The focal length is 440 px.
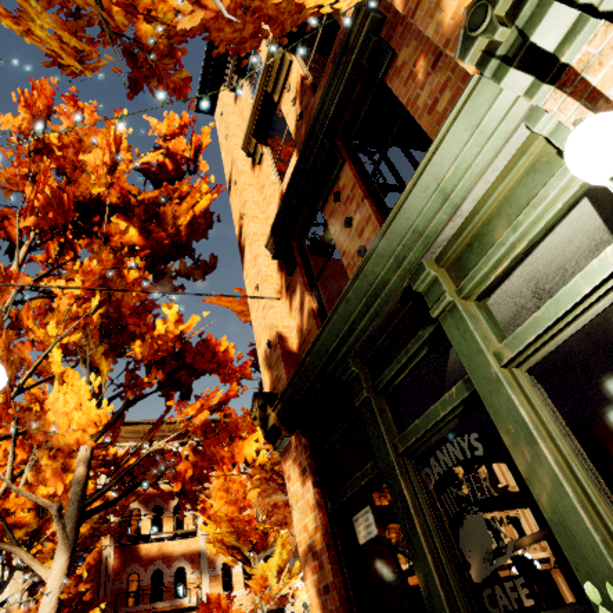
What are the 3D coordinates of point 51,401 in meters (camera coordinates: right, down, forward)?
(-2.85, 1.04, 4.78)

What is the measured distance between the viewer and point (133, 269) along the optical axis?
6.00 metres

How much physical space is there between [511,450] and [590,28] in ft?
8.30

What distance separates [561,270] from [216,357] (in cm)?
477

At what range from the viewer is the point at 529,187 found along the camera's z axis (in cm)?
304

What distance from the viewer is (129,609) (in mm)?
18556

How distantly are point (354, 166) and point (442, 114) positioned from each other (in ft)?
5.20

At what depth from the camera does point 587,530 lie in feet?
8.78

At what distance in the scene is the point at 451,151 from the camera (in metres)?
3.23

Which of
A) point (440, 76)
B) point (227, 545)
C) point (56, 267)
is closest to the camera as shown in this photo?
point (440, 76)

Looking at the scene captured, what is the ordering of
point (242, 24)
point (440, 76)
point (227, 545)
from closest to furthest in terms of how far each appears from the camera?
point (440, 76) < point (242, 24) < point (227, 545)

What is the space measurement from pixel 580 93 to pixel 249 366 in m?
9.21

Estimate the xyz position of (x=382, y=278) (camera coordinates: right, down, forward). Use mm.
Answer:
(667, -277, 4115)

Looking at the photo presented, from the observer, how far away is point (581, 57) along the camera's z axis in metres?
2.55

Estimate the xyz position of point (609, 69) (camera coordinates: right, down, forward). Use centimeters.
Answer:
(160, -127, 242)

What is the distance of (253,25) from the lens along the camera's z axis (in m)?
4.36

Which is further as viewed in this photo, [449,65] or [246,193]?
[246,193]

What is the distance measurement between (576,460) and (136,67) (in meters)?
4.58

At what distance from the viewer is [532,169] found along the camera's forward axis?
119 inches

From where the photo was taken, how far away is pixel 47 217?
6.48 metres

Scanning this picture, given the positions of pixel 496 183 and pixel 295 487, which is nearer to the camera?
pixel 496 183

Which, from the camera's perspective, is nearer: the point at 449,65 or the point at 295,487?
the point at 449,65

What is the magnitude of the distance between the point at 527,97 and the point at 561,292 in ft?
3.99
